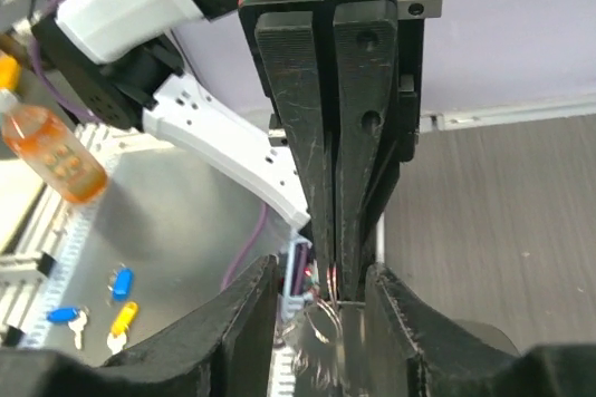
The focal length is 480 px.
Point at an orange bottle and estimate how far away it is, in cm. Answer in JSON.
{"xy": [54, 153], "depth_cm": 70.1}
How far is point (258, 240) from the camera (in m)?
0.671
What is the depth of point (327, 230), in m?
0.204
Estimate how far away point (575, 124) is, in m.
0.666
